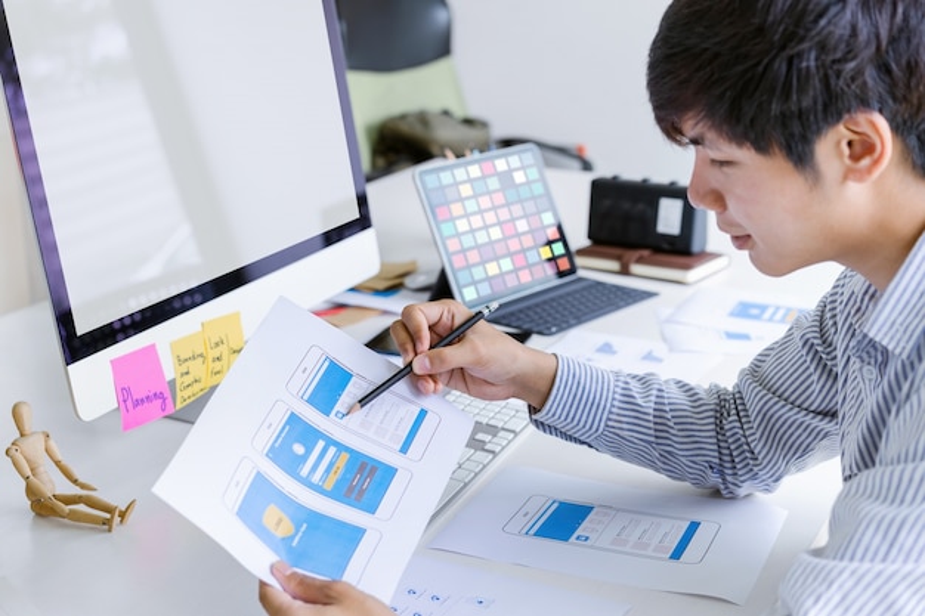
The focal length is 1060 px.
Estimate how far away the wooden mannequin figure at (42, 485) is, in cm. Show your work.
Endpoints: (11, 409), (129, 516)
Physical span ~ 15.6 cm
Span in pixels = sqrt((129 - 11)**2 + (516 - 409)**2) = 159 px
Distance = focal length * physical span / span in pixels = 1060 * 15.6 / 159 = 104.0 cm
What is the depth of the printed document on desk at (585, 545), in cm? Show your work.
Endpoints: (463, 505), (769, 554)
Physical span ~ 28.7 cm
Span in pixels = sqrt((769 - 463)**2 + (554 - 505)**2) = 310 px
Distance = focal length * physical span / span in pixels = 1060 * 28.7 / 310 = 98.1 cm
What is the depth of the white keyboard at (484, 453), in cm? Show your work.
Endpoints: (453, 390), (438, 517)
Physical span ~ 14.0 cm
Span in pixels = sqrt((453 - 438)**2 + (517 - 390)**2) = 128 px
Distance = focal length * physical span / span in pixels = 1060 * 14.0 / 128 = 115.9 cm
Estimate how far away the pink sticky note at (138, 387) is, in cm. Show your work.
Endpoints: (129, 352), (150, 422)
Physical span ~ 7.5 cm
Span in pixels = sqrt((150 - 129)**2 + (422 - 352)**2) = 73 px
Distance = focal length * physical span / span in pixels = 1060 * 7.5 / 73 = 108.9 cm
